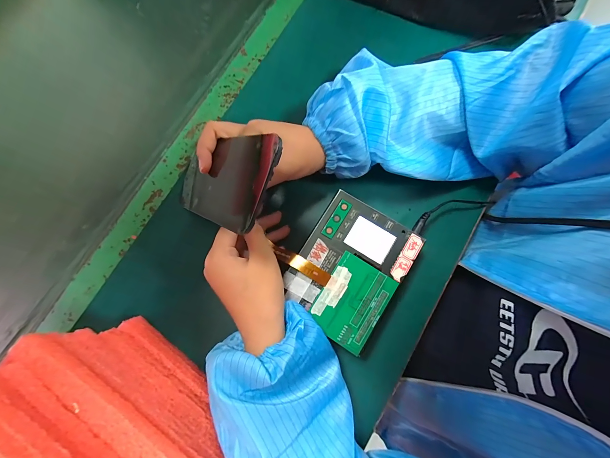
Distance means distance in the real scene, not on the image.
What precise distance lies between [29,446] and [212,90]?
1.103 feet

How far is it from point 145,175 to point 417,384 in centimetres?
39.0

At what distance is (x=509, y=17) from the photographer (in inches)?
11.64

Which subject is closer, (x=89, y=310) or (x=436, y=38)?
(x=89, y=310)

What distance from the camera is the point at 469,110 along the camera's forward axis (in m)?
0.24

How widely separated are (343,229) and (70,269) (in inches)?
12.12

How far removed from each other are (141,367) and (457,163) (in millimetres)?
353

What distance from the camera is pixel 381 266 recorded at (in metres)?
0.25

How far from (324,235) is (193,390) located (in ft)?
0.60

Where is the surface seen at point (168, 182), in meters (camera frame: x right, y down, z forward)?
(-0.156, -0.053, 0.300)

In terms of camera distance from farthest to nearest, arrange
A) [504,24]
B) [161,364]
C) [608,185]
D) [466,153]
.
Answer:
1. [504,24]
2. [466,153]
3. [161,364]
4. [608,185]

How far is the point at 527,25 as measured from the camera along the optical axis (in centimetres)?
29.6

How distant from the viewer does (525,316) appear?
204 mm

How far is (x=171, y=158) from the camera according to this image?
306mm

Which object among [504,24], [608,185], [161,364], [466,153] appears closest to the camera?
[608,185]

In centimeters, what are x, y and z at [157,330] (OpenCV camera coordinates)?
(-14.9, 10.3, 26.6)

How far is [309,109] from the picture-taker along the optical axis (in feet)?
0.84

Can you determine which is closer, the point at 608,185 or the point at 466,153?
the point at 608,185

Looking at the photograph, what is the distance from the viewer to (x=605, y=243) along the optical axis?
0.17 meters

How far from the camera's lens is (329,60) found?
0.35 meters

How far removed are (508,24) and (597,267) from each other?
29.4 cm

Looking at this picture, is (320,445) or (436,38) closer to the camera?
(320,445)

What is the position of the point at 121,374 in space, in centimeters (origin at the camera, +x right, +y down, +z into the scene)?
(-14.0, 11.1, 20.0)
